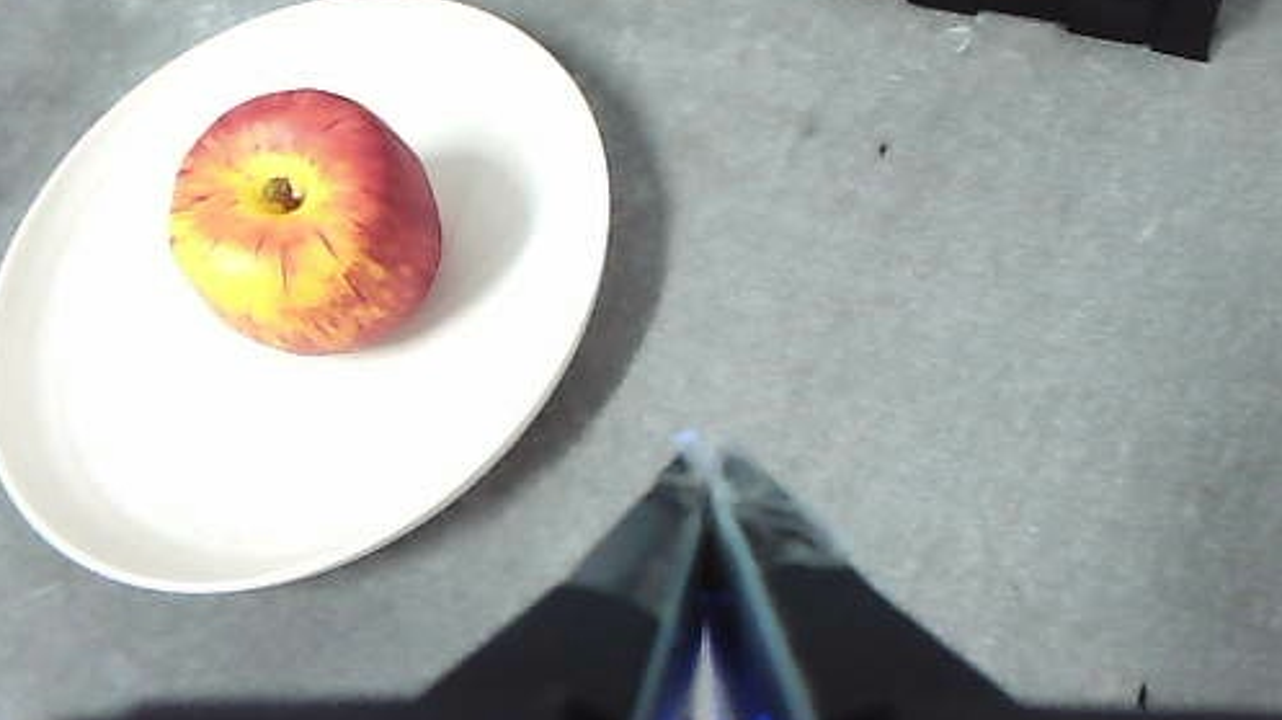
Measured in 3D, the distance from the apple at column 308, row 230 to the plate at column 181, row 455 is 9 centimeters.
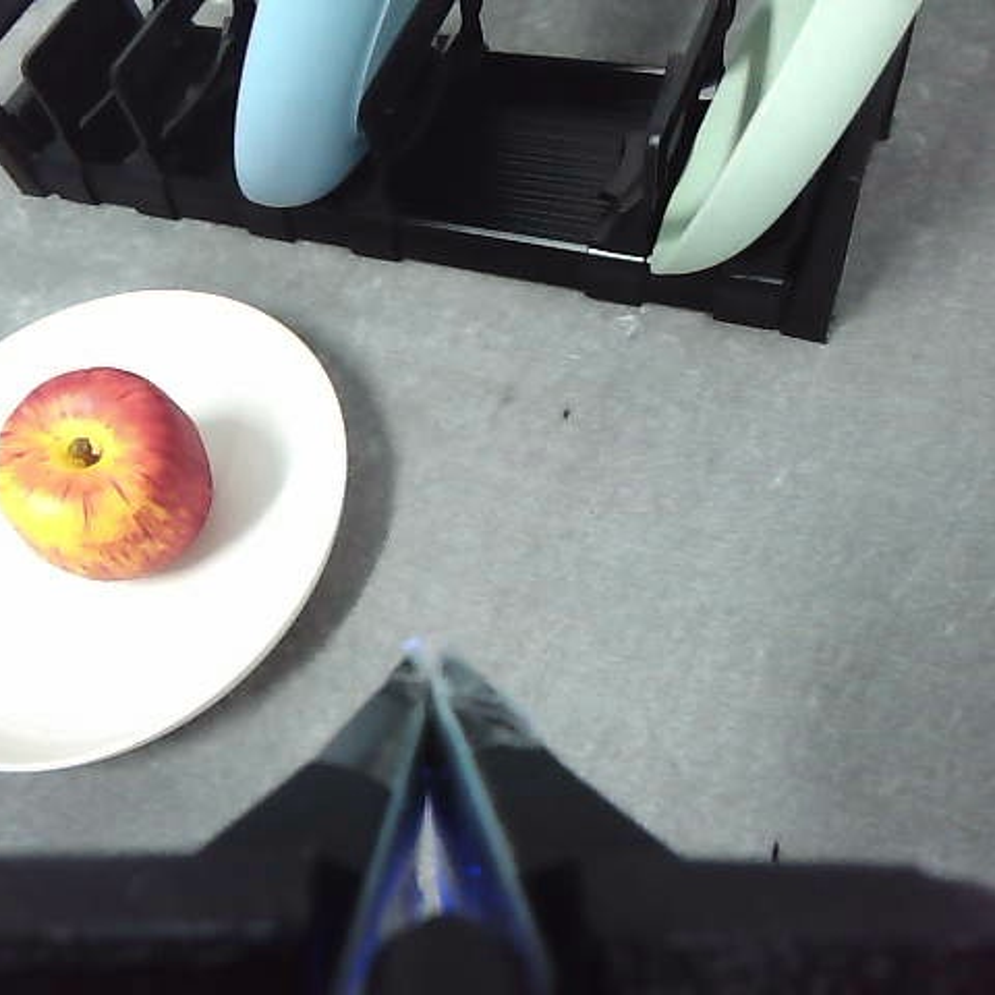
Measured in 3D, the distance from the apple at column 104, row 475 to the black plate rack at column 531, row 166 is 23 centimeters.
